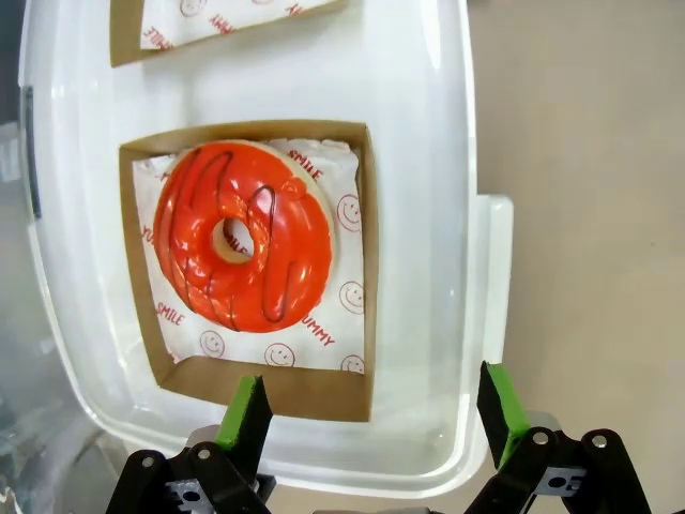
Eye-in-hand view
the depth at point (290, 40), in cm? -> 16.9
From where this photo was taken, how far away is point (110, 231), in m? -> 0.227
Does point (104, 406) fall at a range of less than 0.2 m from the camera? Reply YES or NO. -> NO.
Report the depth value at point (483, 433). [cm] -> 18.1
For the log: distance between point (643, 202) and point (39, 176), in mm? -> 380
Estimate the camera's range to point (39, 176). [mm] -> 212
